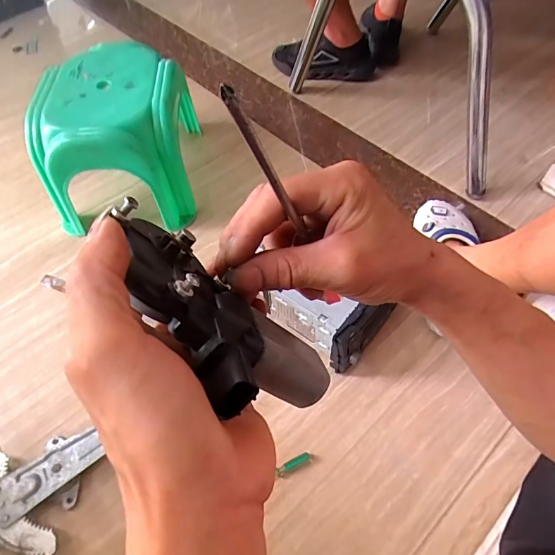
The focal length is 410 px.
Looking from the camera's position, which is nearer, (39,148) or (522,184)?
(39,148)

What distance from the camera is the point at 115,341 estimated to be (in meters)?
0.14

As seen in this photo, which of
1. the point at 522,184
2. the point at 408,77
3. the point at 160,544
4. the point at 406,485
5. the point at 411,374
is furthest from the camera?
the point at 408,77

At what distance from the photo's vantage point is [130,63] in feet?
2.54

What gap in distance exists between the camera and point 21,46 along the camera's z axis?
1.14 metres

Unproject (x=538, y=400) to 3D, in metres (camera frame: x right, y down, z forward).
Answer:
(0.176, 0.083, 0.277)

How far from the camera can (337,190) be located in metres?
0.22

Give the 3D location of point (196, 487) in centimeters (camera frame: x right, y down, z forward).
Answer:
(-2.8, 7.2, 14.1)

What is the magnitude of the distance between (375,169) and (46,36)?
1037mm

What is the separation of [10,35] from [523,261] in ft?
4.63

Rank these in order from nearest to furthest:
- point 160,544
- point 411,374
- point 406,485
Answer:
point 160,544
point 406,485
point 411,374

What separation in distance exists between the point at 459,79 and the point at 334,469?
115.7 centimetres

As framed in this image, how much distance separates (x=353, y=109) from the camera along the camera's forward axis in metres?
1.03

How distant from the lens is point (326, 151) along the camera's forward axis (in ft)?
3.12

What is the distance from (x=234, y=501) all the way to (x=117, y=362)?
67mm

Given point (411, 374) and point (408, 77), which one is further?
point (408, 77)

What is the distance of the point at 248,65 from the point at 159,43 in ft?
0.87

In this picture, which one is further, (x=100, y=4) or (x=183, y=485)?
(x=100, y=4)

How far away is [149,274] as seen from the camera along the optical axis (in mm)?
187

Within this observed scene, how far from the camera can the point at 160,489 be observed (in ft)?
0.45

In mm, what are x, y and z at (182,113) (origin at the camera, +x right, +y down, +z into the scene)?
(-214, -372, 930)

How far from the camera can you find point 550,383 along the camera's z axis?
0.895 feet

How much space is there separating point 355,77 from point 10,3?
1.01 metres
